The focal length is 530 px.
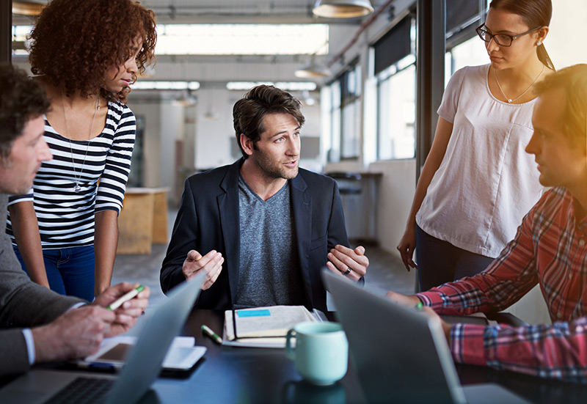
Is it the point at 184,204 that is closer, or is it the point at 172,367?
the point at 172,367

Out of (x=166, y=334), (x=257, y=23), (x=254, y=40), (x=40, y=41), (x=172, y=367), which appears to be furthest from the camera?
(x=254, y=40)

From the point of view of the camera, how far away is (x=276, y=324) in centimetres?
117

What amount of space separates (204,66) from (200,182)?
40.7 ft

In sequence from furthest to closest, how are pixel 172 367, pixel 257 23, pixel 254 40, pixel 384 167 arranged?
1. pixel 254 40
2. pixel 257 23
3. pixel 384 167
4. pixel 172 367

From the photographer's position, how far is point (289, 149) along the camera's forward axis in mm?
1886

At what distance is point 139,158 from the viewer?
53.9 ft

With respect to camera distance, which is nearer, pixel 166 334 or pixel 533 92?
pixel 166 334

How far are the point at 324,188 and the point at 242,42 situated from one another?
990 cm

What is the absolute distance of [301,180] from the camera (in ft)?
6.32

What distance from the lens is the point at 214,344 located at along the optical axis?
3.58 feet

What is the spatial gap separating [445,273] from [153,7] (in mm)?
8922

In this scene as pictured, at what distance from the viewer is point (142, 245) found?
6.79m

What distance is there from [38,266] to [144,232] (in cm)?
544

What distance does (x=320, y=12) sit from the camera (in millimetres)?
4871

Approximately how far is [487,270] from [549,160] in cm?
39

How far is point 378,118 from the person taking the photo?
8547 millimetres

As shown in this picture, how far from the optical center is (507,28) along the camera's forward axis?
5.26 ft

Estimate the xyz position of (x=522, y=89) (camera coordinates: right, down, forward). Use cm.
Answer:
(74, -36, 171)

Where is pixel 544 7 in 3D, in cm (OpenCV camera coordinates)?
(76, -59, 161)

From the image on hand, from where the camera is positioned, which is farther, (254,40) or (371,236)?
(254,40)

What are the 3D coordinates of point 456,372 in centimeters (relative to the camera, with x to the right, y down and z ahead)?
(28, 30, 93)

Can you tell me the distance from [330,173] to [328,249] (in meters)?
5.57
